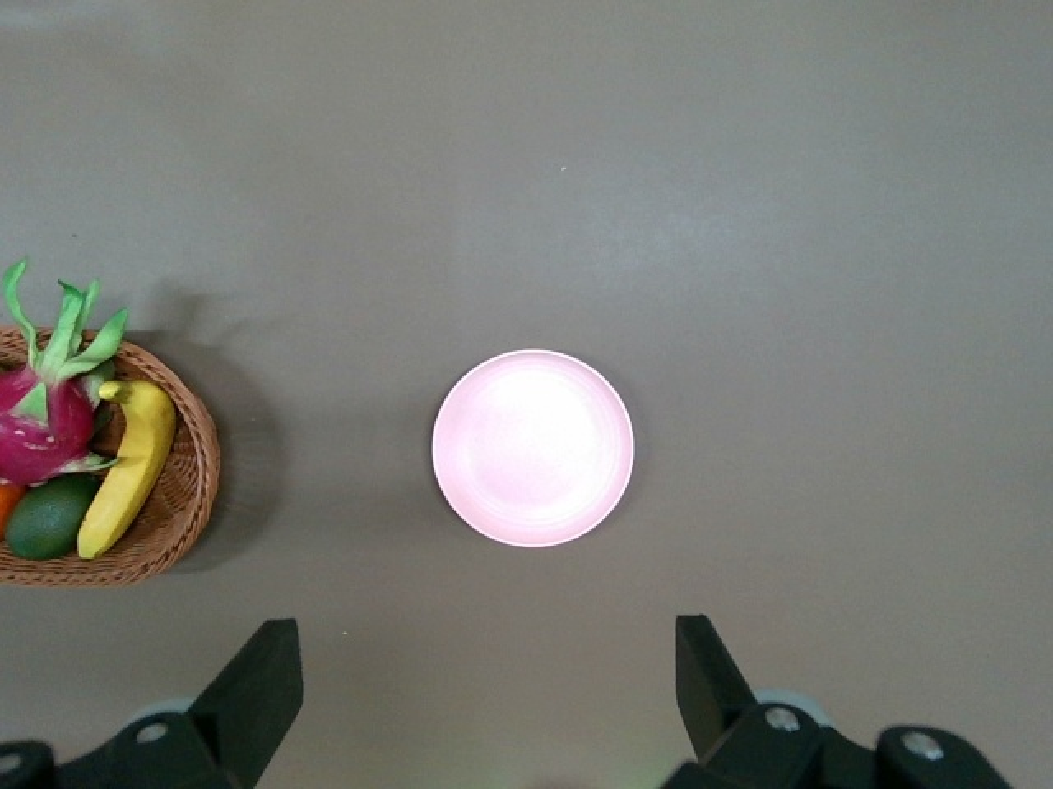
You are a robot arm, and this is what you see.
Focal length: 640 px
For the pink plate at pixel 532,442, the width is 194 millimetres.
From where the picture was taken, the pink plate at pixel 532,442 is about 632 millimetres away.
